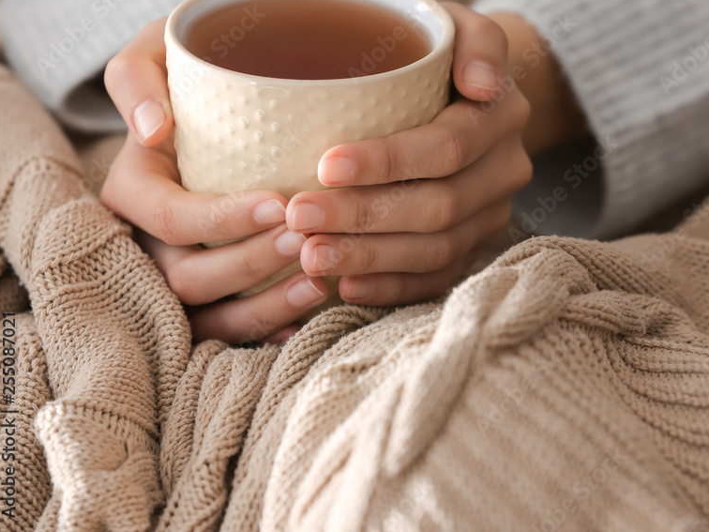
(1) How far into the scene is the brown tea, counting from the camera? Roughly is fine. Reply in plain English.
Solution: Seen from the camera, the brown tea lies at a depth of 363 millimeters.
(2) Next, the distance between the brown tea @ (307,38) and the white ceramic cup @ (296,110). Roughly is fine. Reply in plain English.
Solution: The real-world distance between the brown tea @ (307,38) and the white ceramic cup @ (296,110) is approximately 64 millimeters.
